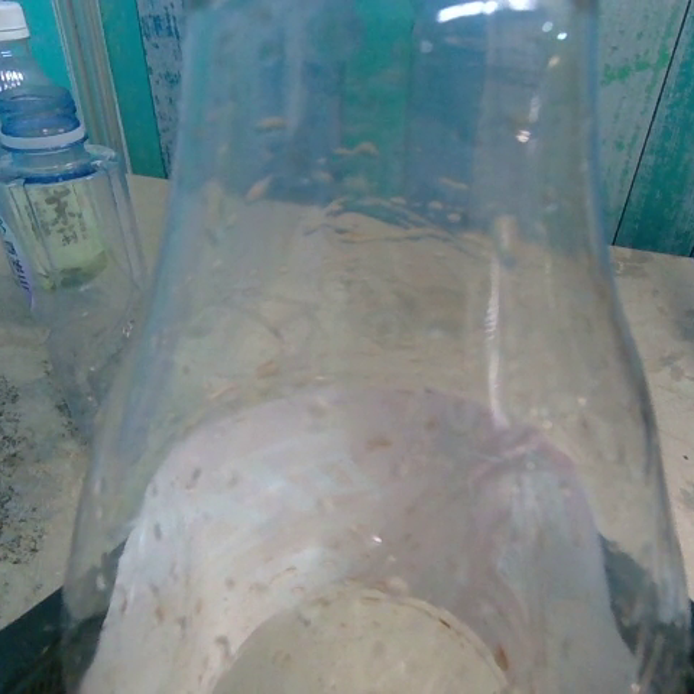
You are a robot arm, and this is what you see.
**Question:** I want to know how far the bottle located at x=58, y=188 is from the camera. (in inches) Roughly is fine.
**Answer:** 9 in

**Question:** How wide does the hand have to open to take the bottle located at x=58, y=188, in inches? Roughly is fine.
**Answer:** 2 in

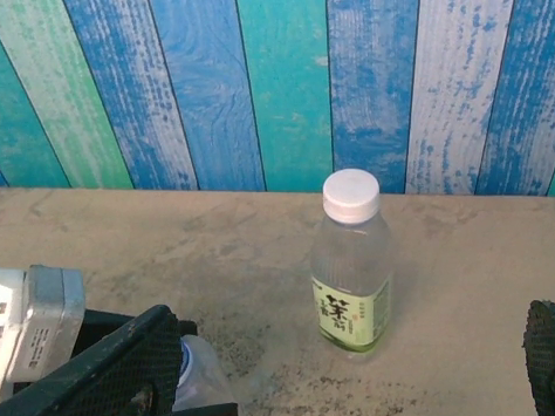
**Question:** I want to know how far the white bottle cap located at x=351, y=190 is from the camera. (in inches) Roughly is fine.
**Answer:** 13 in

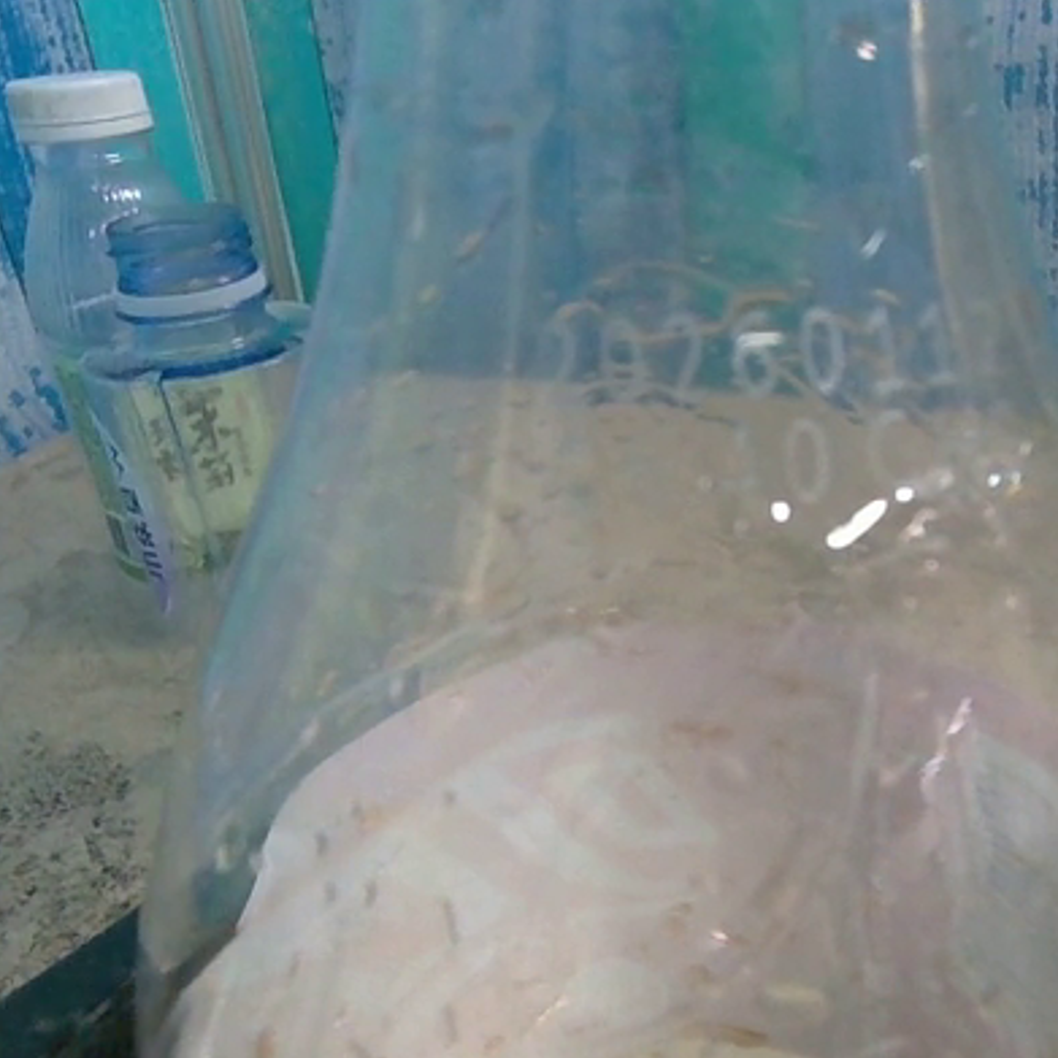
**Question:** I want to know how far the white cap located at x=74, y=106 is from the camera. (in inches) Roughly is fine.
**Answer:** 13 in

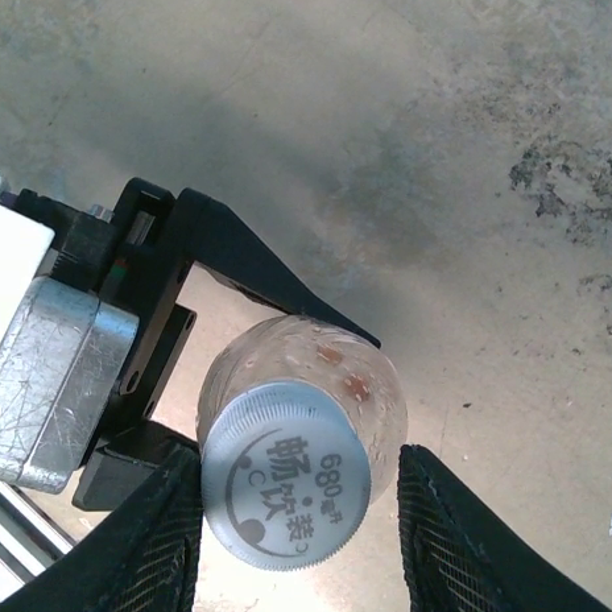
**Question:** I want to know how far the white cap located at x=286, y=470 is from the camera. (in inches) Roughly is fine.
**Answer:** 4 in

